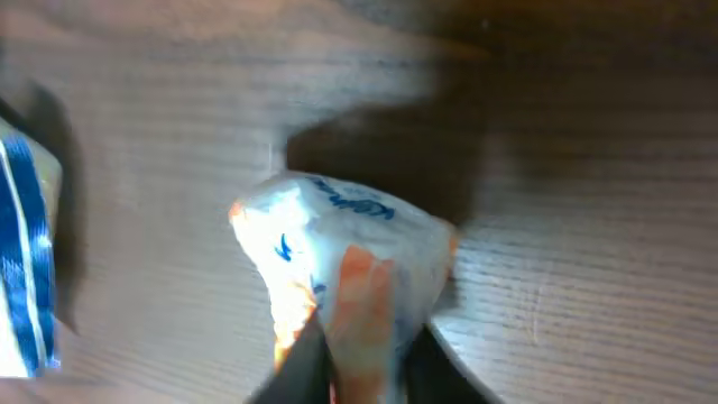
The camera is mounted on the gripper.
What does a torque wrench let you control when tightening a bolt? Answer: How much torque is applied
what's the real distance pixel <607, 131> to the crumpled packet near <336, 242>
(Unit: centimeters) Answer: 6.3 cm
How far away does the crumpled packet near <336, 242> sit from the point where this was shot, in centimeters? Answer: 7.5 cm
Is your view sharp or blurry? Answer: Quite blurry
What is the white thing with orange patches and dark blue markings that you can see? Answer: It looks like a crumpled plastic packet or wrapper.
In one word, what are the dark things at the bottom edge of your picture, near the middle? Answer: Gripper
